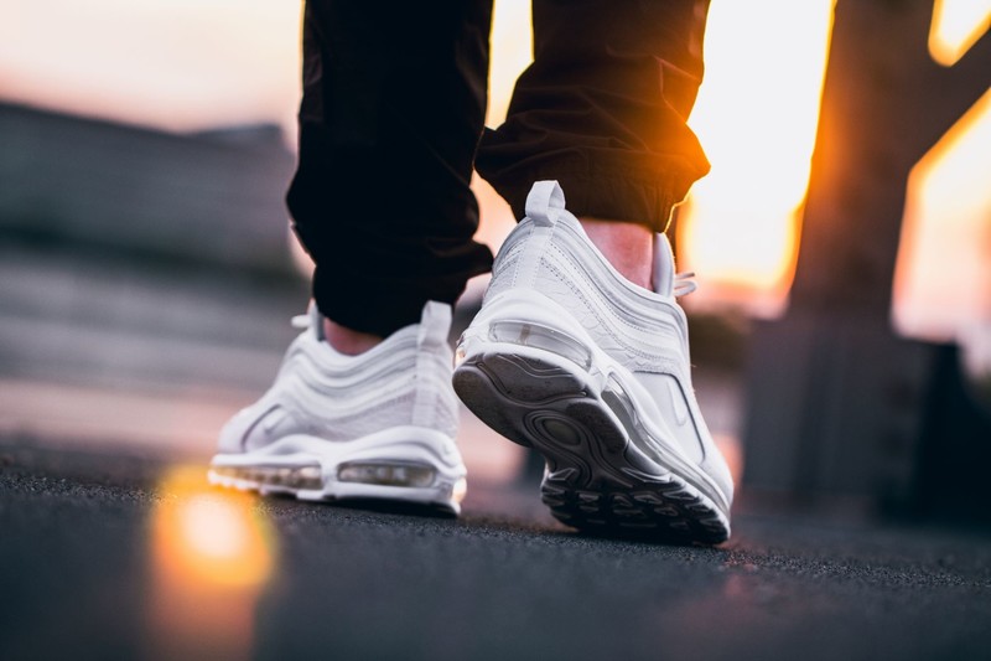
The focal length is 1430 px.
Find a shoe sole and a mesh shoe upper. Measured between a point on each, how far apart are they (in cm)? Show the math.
Shoe sole: pixel (585, 450), depth ~ 77.4 cm
Mesh shoe upper: pixel (608, 320), depth ~ 78.3 cm
Difference across the image ~ 7.2 cm
Depth difference = 78.3 - 77.4 = 0.9 cm
Straight-line distance = sqrt(difference across the image**2 + depth difference**2) = sqrt(7.2**2 + 0.9**2) = 7.3 cm
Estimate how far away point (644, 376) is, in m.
0.803
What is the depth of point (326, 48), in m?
0.884
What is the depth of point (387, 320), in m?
0.903
